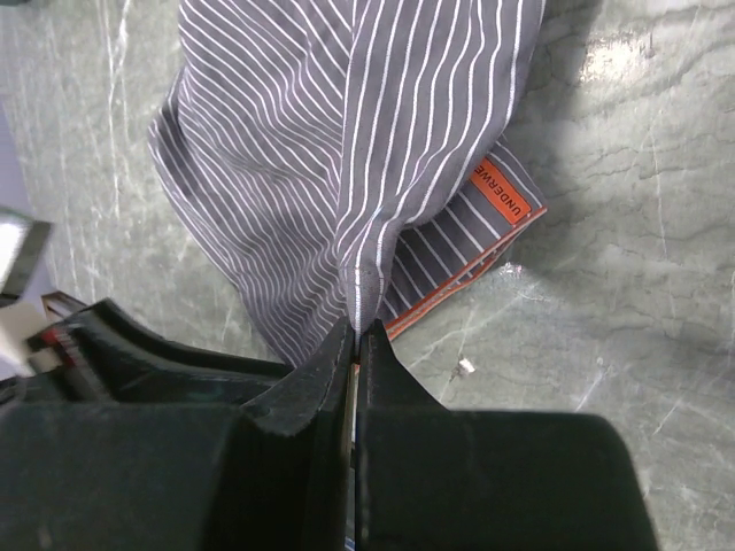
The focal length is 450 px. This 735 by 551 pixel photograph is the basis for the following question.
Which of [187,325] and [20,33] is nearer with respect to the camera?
[187,325]

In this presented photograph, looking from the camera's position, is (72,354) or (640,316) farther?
(72,354)

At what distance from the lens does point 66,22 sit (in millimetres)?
392

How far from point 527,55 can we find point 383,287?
0.291 ft

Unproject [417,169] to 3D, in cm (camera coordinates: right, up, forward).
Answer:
(1.5, 3.7, 16.3)

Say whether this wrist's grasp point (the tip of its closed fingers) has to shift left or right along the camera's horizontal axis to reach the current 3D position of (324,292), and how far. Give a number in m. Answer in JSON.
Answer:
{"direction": "left", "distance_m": 0.022}

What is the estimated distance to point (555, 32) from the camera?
14.7 cm

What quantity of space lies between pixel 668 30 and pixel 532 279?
8.8 cm

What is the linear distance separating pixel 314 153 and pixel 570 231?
0.128 metres

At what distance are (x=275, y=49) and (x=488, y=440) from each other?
230 millimetres

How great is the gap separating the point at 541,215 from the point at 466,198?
0.030 m

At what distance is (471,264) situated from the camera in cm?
16.2

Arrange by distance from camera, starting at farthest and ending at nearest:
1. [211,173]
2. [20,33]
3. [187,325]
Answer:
[20,33] > [187,325] > [211,173]

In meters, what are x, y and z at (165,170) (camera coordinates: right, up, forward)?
(-0.132, 0.065, 0.282)

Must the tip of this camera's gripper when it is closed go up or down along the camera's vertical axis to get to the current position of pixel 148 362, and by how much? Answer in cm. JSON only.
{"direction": "down", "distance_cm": 2.3}

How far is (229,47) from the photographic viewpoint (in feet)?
0.757

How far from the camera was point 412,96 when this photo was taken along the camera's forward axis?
168mm

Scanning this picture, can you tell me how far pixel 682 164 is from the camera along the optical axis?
13.4 cm

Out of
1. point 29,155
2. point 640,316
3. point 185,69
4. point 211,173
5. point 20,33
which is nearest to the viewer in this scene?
point 640,316

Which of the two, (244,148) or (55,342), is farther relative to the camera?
(244,148)

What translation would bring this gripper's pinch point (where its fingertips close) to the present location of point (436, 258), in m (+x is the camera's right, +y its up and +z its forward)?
(0.028, 0.024, 0.018)

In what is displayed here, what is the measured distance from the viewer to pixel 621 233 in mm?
149

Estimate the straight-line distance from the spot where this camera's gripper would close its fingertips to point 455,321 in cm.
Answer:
6.6

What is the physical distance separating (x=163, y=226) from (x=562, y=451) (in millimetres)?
386

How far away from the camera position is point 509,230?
0.501 ft

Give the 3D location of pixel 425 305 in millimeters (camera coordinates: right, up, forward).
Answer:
(19, -12, 172)

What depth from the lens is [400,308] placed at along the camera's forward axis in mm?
170
